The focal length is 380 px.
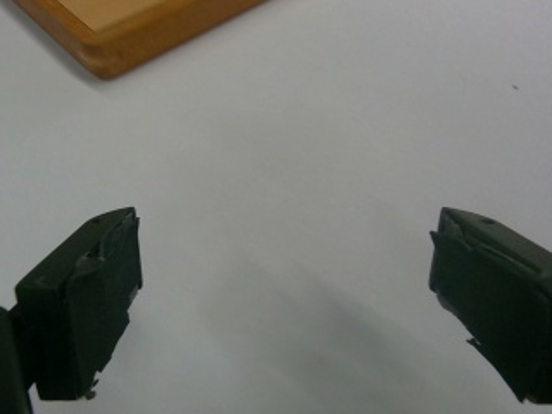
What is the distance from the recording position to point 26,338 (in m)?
0.06

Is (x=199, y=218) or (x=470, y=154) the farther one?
(x=470, y=154)

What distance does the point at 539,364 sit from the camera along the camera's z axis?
67mm

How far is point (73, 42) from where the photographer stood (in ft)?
0.56

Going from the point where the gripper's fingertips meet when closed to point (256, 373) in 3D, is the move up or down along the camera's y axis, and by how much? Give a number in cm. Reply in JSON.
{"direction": "down", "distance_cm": 4.6}

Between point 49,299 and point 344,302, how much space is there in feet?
0.32

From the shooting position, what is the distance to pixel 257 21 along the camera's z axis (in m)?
0.22

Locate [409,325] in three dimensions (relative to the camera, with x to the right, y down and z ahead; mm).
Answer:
(45, 40, 131)

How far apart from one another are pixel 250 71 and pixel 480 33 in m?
0.14

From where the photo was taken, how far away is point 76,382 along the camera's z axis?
6.3cm

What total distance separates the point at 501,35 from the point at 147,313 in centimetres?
24.5

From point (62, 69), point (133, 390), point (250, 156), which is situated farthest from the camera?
point (62, 69)

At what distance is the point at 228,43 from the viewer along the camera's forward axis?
0.668 ft

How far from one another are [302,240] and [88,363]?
0.301ft

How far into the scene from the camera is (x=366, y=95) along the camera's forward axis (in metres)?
0.19

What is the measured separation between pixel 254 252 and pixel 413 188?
0.07m

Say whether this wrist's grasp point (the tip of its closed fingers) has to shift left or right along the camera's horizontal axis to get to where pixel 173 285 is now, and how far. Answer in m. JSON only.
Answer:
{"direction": "left", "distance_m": 0.038}

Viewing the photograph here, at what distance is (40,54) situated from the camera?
19.1 centimetres

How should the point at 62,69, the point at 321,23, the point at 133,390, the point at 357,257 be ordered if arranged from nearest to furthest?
the point at 133,390
the point at 357,257
the point at 62,69
the point at 321,23

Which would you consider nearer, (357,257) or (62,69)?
(357,257)

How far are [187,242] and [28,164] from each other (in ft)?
0.27

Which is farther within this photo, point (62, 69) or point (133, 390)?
point (62, 69)

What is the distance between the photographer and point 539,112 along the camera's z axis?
0.19m

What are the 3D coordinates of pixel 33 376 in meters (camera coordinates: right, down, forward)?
(-0.042, 0.029, 0.062)

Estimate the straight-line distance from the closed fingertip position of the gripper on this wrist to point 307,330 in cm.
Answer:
3.9

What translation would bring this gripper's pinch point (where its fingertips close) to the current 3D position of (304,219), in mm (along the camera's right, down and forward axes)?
(9, -1, 37)

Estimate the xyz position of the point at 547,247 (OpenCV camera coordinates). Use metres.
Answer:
(0.106, 0.016, 0.153)
